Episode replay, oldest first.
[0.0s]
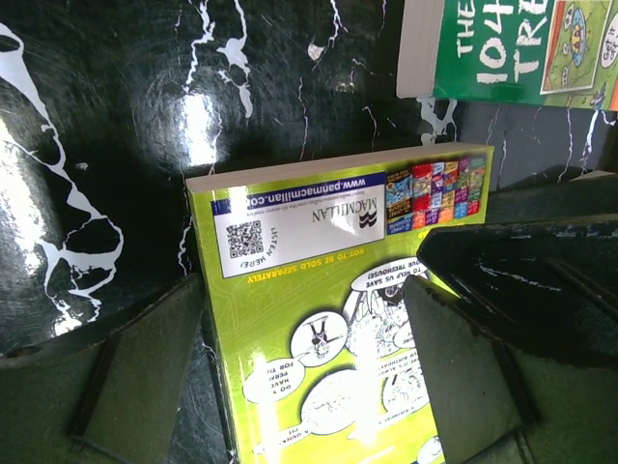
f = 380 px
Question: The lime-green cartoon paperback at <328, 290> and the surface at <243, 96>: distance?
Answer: 8 cm

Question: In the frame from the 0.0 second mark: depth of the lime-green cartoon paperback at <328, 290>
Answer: 15 cm

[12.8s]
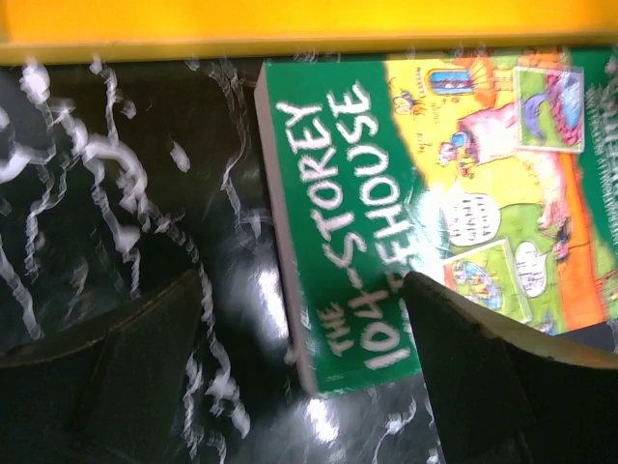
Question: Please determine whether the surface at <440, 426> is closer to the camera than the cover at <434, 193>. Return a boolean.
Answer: True

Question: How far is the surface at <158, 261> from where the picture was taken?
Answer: 15 cm

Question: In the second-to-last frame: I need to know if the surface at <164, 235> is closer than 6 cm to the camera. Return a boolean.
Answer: False

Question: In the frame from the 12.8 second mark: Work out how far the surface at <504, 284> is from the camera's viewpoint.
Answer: 16 cm

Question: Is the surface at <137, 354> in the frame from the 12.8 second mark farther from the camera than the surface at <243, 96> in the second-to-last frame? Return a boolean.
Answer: False

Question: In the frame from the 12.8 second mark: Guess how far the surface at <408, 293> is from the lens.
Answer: 15 cm

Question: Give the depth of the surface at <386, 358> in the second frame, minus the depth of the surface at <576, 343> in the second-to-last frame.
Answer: 5 cm

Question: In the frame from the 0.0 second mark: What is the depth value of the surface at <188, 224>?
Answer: 14 cm

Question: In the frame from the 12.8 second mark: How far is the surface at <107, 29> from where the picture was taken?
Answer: 14 cm

